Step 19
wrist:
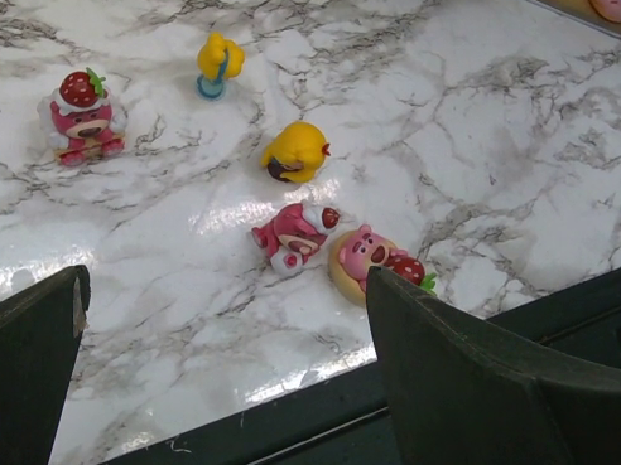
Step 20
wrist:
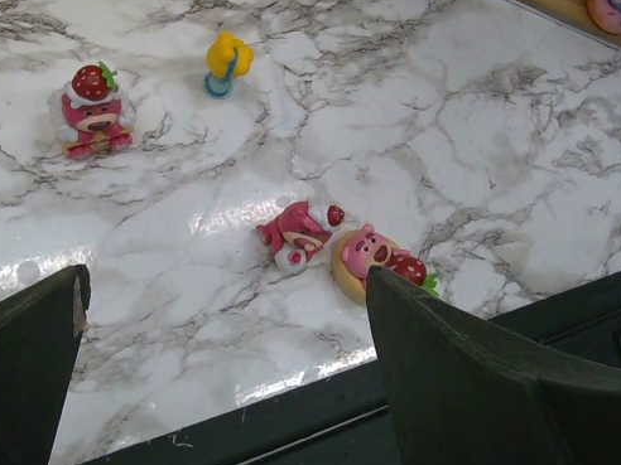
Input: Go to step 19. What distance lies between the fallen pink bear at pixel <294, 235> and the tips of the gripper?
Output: 17.9 cm
